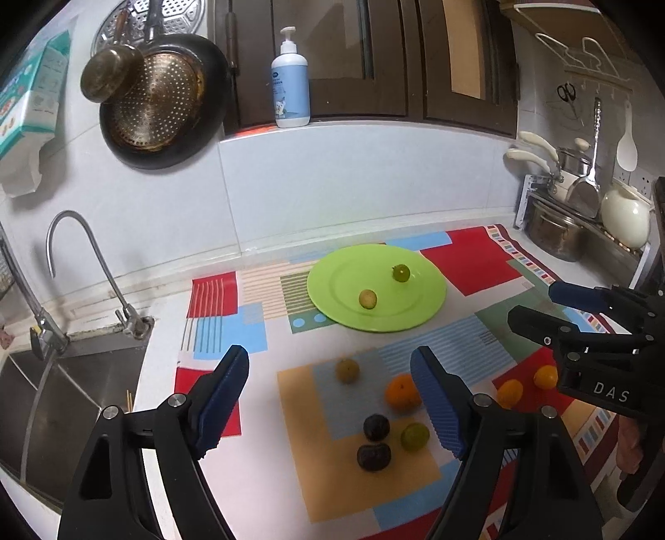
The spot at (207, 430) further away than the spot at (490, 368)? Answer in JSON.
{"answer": false}
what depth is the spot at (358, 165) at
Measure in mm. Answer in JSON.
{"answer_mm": 412}
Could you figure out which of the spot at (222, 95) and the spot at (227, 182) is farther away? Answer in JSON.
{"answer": "spot at (227, 182)"}
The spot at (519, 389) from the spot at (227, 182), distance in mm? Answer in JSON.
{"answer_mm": 495}
